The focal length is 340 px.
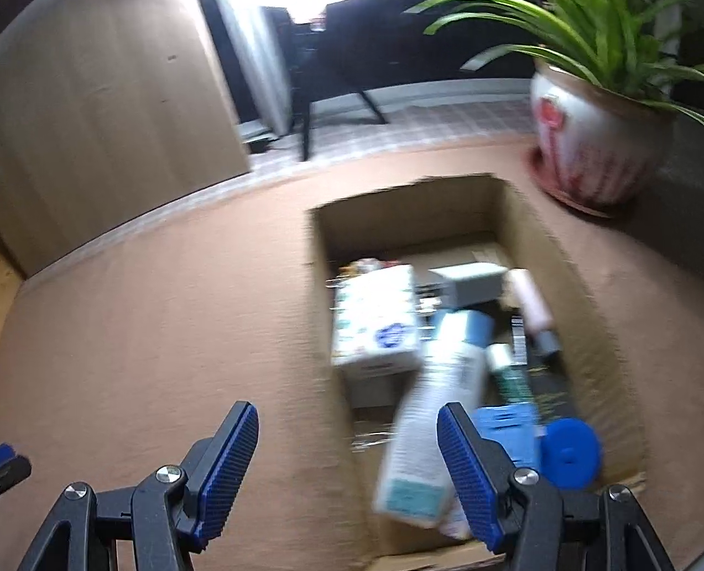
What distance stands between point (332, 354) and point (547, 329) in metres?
0.153

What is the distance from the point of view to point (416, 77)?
527 millimetres

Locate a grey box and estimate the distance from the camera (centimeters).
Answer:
(472,282), 22.7 centimeters

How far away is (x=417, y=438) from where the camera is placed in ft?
0.579

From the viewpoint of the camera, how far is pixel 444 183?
0.270 meters

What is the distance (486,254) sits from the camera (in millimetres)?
286

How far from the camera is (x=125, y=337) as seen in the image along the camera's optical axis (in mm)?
315

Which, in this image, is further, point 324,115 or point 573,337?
point 324,115

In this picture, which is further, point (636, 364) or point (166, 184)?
point (166, 184)

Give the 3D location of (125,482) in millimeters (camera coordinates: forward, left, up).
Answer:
(213, 201, -168)

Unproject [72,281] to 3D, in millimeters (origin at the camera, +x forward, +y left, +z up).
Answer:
(414, 447, 20)

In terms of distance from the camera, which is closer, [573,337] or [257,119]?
[573,337]

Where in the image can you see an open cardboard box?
(588, 290)

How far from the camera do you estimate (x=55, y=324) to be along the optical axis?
36.2 centimetres

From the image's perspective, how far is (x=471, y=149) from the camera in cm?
40.4

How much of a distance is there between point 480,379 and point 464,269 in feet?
0.256

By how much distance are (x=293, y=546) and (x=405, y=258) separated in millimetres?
246

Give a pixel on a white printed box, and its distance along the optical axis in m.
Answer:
(378, 323), 0.216 m

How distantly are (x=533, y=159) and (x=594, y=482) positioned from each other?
1.184 ft

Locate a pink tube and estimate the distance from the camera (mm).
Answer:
[530,296], 230 mm

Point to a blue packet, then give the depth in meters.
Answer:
(508, 426), 0.168 meters

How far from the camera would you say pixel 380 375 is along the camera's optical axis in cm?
21.9

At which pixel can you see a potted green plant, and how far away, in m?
(594,147), 0.236 m
